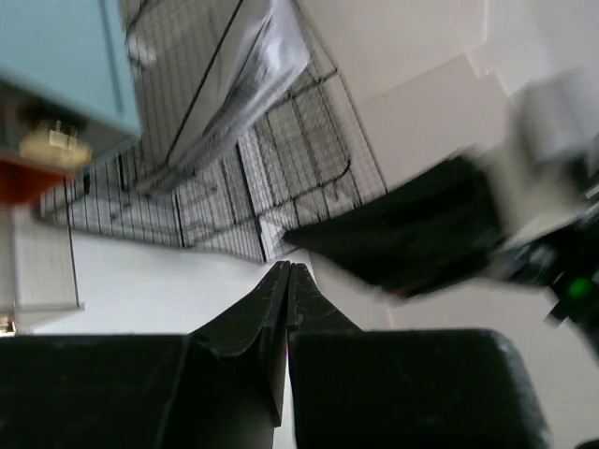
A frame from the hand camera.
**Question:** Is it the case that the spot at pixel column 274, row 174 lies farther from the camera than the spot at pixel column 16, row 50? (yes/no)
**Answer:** Yes.

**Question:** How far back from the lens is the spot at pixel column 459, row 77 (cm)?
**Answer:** 84.1 cm.

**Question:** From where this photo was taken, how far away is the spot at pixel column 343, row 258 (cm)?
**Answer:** 24.0 cm.

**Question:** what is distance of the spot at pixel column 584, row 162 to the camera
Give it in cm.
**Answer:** 16.6 cm.

